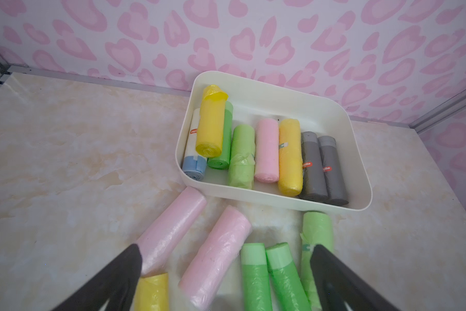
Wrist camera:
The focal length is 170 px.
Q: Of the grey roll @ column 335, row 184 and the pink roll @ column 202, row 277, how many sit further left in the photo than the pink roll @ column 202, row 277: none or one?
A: none
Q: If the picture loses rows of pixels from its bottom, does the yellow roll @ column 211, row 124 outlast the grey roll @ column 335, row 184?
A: yes
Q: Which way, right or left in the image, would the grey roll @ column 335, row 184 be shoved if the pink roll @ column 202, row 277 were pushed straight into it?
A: right
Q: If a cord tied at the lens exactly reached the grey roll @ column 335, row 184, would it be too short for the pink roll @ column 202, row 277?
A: no
